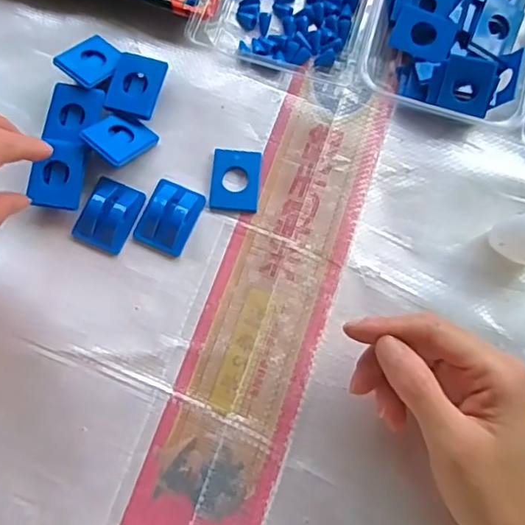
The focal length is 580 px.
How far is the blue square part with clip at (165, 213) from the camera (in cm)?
37.4
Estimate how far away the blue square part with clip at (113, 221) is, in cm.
37.3
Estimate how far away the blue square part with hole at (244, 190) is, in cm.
38.7
